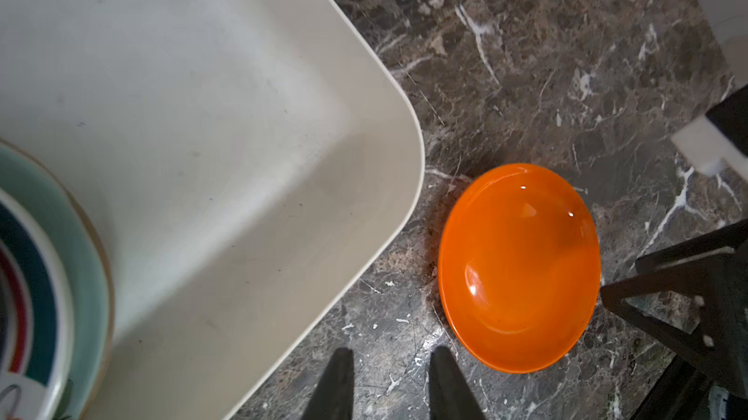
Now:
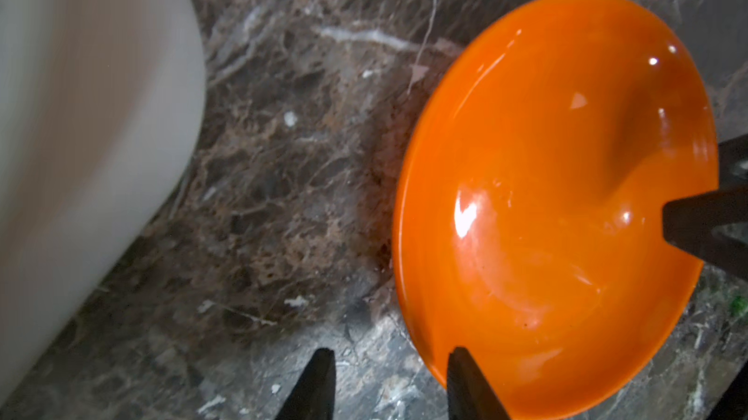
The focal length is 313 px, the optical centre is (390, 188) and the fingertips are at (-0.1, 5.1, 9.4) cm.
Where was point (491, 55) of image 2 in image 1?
[482, 186]
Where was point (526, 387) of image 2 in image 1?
[498, 351]
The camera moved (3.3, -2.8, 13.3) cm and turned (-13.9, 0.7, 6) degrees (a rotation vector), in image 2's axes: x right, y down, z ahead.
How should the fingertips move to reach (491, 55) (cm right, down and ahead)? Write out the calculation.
Same point in image 1: (482, 186)
Lens distortion: small, but non-square pixels can throw off triangulation
Estimated depth ≈ 10.1 cm
Right of the camera ≈ 3.2 cm
Down from the camera ≈ -4.0 cm
From the fingertips = (right, down, depth) − fingertips = (3.2, -4.0, 10.1) − (-0.1, 5.1, 9.4) = (3.3, -9.1, 0.7) cm
Would closing now pinch that exact spot? no
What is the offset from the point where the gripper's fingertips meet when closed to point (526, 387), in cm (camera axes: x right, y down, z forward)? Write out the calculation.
Same point in image 1: (498, 351)
Lens distortion: small
With the camera's turn undone = (498, 351) rotated by (13.9, -0.7, -6) degrees = (496, 253)
Parallax in y = 253 − 387 = -134 px
Pixels from centre = 253 − 188 = 65 px
Depth = (focal length × move down − pixels from centre × move ahead) / parallax = (313 × (-2.8) − 65 × 13.3) / (-134) = (-876.4 − 864.5) / (-134) = -1740.9 / (-134) = 13.0 cm
Right of the camera ≈ 5.7 cm
Down from the camera ≈ 7.8 cm
From the fingertips = (right, down, depth) − fingertips = (5.7, 7.8, 13.0) − (-0.1, 5.1, 9.4) = (5.8, 2.7, 3.6) cm
Would closing now pinch that exact spot? no
